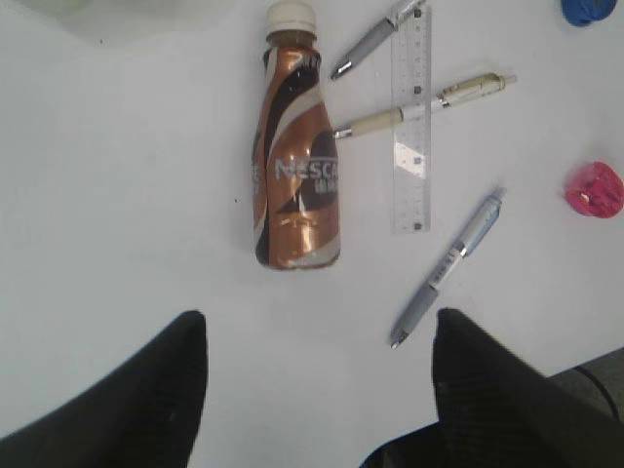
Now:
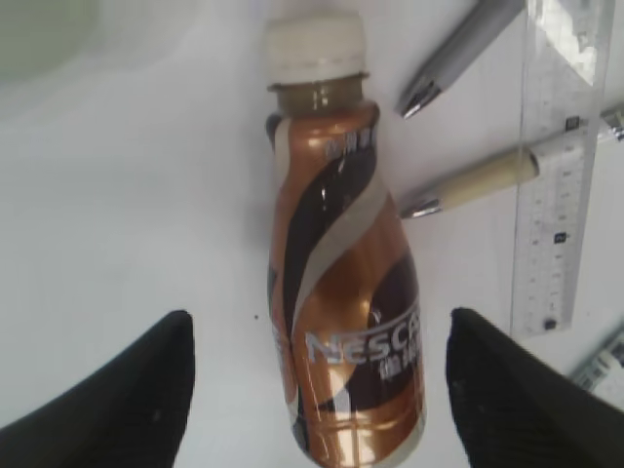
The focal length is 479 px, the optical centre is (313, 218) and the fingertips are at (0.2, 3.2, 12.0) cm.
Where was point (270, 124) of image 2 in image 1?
[265, 55]
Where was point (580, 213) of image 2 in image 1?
[427, 145]
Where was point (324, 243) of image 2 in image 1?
[289, 109]
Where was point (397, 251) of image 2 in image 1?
[326, 126]
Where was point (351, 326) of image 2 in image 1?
[301, 154]
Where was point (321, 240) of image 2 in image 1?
[288, 107]
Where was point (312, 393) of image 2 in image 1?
[276, 201]
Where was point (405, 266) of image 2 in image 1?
[329, 136]
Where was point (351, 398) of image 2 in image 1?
[299, 202]
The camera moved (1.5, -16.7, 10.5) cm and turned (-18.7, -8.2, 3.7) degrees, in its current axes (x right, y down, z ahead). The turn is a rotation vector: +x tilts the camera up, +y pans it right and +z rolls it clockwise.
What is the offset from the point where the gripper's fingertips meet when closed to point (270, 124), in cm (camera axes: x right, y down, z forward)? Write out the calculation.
Same point in image 1: (265, 55)
Lens distortion: small
Without the rotation = (265, 55) rotated by (18.7, 8.2, -3.7) degrees = (314, -146)
Shift in y = -146 − 124 = -270 px
Pixels from centre = -146 − 218 = -364 px
Depth = (focal length × move down − pixels from centre × move ahead) / shift = (479 × (-16.7) − (-364) × 10.5) / (-270) = (-7999.3 − (-3822)) / (-270) = -4177.3 / (-270) = 15.5 cm
Right of the camera = (x − centre x) × depth / focal length = (270 − 313) × 15.5 / 479 = -1.4 cm
Down from the camera = (y − centre y) × depth / focal length = (124 − 218) × 15.5 / 479 = -3.0 cm
Offset = (right, down, depth) − fingertips = (-1.4, -3.0, 15.5) − (0.2, 3.2, 12.0) = (-1.6, -6.2, 3.5) cm
Would the fingertips close on that exact spot? no
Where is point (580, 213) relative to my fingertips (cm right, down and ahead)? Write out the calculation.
Same point in image 1: (427, 145)
Lens distortion: small
Without the rotation = (427, 145) rotated by (18.7, 8.2, -3.7) degrees = (510, -50)
Shift in y = -50 − 213 = -263 px
Pixels from centre = -50 − 218 = -268 px
Depth = (focal length × move down − pixels from centre × move ahead) / shift = (479 × (-16.7) − (-268) × 10.5) / (-263) = (-7999.3 − (-2814)) / (-263) = -5185.3 / (-263) = 19.7 cm
Right of the camera = (x − centre x) × depth / focal length = (580 − 313) × 19.7 / 479 = 11.0 cm
Down from the camera = (y − centre y) × depth / focal length = (213 − 218) × 19.7 / 479 = -0.2 cm
Offset = (right, down, depth) − fingertips = (11.0, -0.2, 19.7) − (0.2, 3.2, 12.0) = (10.8, -3.4, 7.7) cm
Would the fingertips close on that exact spot? no
